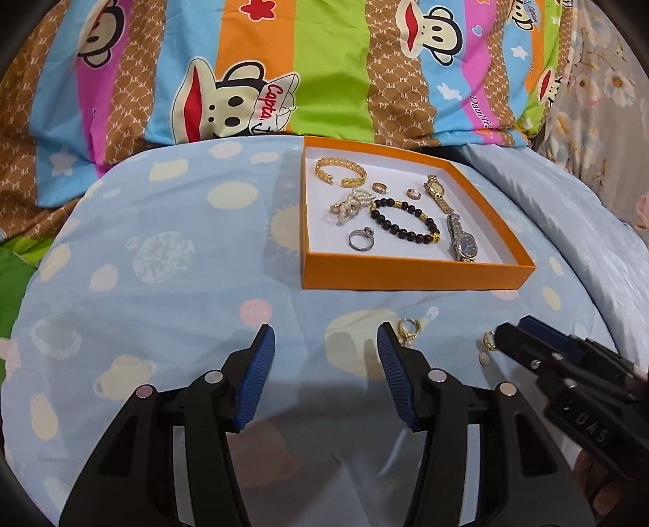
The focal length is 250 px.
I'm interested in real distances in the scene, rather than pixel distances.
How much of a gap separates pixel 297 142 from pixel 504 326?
32.7 cm

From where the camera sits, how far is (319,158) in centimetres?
28.6

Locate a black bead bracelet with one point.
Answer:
[405,220]

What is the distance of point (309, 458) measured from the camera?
0.297 ft

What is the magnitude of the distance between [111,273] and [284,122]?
1.108ft

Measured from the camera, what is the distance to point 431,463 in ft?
0.134

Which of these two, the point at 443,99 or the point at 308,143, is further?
the point at 443,99

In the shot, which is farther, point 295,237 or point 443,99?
point 443,99

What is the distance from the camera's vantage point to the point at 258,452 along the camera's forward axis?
0.089 meters

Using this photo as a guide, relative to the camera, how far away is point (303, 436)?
3.87 inches

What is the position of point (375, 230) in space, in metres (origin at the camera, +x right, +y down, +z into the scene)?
(0.044, -0.028, 0.211)

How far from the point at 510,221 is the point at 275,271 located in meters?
0.327

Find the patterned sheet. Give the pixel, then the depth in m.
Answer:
(161, 283), 0.143 m

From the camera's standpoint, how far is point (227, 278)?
15.6cm

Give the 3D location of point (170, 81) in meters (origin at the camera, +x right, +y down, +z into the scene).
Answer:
(-0.253, -0.300, 0.269)

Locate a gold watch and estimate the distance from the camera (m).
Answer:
(439, 193), 0.270 m

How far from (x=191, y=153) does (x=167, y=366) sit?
27.9 cm

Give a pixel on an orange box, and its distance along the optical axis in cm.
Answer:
[413,278], 15.7 cm

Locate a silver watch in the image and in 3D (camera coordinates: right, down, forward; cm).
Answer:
(463, 239), at (12.4, -2.1, 19.7)

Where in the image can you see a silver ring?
(359, 239)

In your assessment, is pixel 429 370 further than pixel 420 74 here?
No

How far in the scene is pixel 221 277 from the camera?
0.510 ft

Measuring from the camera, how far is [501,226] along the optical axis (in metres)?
0.212
